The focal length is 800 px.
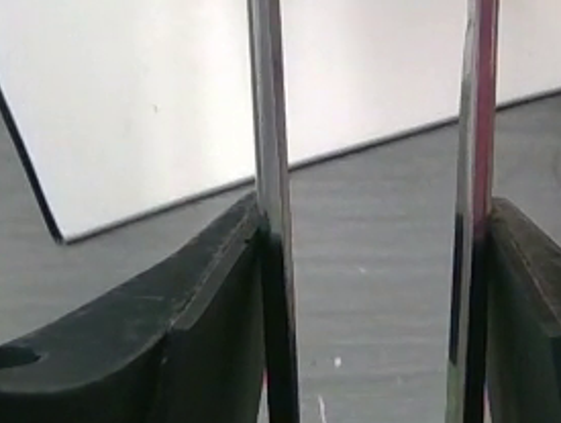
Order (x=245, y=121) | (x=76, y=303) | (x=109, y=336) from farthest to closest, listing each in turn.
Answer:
(x=76, y=303), (x=245, y=121), (x=109, y=336)

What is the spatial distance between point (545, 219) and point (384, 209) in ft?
0.205

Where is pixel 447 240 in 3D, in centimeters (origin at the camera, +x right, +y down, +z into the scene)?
(6.4, 1.1, 30.4)

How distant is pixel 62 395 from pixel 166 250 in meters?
0.256

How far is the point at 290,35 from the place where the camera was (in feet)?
0.849

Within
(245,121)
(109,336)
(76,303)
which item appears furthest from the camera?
(76,303)

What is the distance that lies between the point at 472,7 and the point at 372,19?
33 mm

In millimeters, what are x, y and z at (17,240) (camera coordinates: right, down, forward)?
(-95, 9, 310)

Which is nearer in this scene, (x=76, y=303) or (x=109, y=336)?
(x=109, y=336)

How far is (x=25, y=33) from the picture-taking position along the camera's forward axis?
10.26 inches

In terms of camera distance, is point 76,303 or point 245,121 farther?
point 76,303

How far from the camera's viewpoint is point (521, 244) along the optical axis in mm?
111

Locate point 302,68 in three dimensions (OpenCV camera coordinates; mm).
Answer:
(8, -47, 263)

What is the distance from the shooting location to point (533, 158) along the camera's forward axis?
28.9 cm

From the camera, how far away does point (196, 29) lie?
0.854 feet

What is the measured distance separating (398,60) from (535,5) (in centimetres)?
4.8

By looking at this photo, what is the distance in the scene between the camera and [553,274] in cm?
9.9

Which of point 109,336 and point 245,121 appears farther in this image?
point 245,121

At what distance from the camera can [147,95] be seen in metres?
0.268

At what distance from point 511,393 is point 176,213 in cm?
21.7

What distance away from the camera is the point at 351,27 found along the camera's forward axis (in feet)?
0.842

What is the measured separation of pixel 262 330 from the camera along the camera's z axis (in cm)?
12.7

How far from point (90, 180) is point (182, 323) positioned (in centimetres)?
19.4
